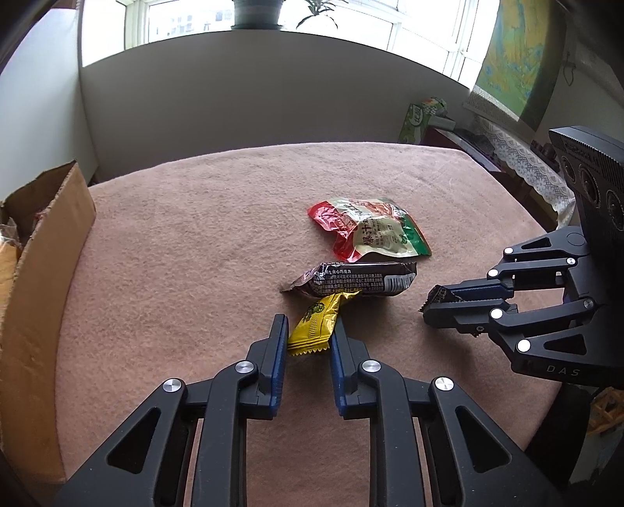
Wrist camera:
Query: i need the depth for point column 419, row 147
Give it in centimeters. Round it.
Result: 36 cm
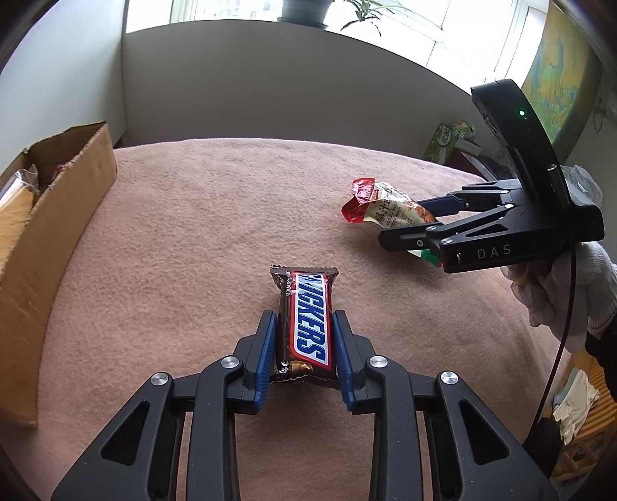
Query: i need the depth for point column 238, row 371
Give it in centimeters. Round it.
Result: 7 cm
